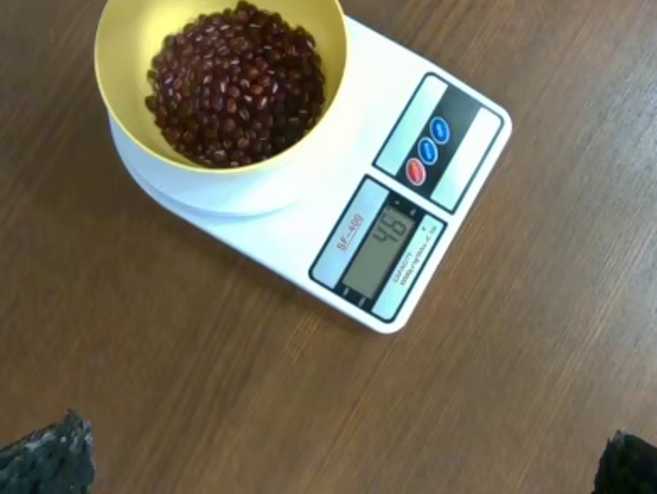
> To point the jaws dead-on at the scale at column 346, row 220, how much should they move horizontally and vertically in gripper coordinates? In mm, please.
Left: 4mm, down: 41mm.
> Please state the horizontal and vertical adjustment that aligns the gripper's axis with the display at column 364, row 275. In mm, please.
Right: 7mm, down: 69mm.
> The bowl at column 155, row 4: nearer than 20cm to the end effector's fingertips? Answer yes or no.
No.
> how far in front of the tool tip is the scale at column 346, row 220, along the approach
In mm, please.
219mm.
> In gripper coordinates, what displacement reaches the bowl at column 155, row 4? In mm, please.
Left: 101mm, up: 70mm, forward: 239mm.
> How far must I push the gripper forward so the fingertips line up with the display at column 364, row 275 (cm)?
20.5cm.
